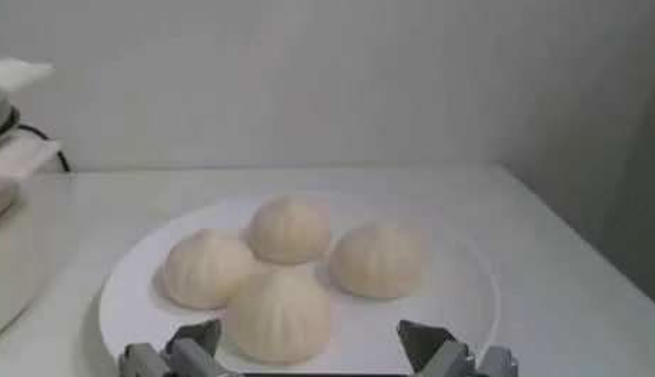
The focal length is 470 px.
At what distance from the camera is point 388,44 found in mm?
623

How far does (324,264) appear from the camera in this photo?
44.3cm

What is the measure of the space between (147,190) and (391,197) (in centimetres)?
31.8

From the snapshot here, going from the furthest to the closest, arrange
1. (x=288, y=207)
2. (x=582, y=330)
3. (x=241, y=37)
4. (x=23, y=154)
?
1. (x=241, y=37)
2. (x=288, y=207)
3. (x=582, y=330)
4. (x=23, y=154)

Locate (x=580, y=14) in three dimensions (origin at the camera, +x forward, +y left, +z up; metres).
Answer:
(0.631, -0.317, 0.218)

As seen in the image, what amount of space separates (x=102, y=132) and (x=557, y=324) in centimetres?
59.7

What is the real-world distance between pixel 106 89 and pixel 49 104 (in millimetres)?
86

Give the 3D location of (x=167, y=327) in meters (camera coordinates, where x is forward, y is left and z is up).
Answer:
(0.344, 0.123, -0.107)

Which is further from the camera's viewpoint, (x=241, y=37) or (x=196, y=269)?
(x=241, y=37)

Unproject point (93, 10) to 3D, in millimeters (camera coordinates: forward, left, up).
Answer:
(586, 300, 227)

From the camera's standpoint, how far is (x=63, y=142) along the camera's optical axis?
0.643 metres

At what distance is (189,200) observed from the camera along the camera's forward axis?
57.8 cm

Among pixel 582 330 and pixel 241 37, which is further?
pixel 241 37

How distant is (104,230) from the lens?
505 millimetres

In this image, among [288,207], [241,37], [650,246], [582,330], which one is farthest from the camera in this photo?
[650,246]

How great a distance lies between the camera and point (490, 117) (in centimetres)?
67.7

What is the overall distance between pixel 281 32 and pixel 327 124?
0.136 meters

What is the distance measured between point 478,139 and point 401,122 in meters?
0.116

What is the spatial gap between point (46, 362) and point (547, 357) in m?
0.369

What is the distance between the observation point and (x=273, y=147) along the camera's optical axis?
2.192ft

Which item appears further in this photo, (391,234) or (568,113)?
(568,113)

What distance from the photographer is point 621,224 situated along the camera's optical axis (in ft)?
2.548

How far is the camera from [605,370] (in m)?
0.335
